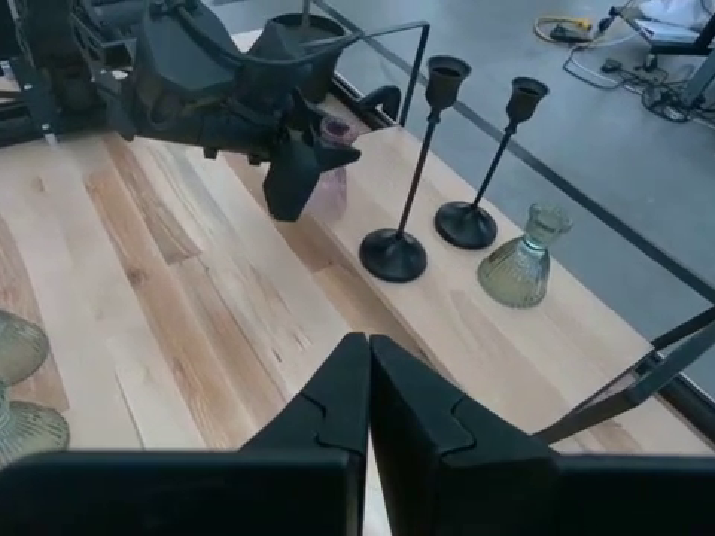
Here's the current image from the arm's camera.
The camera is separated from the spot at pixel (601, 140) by 2504 millimeters.
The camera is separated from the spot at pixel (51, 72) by 601 millimeters.
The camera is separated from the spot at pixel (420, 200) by 574 millimeters.
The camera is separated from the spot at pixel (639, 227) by 2076 millimeters.
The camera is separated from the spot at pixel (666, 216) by 2148 millimeters.
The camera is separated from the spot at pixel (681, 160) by 2465 millimeters.
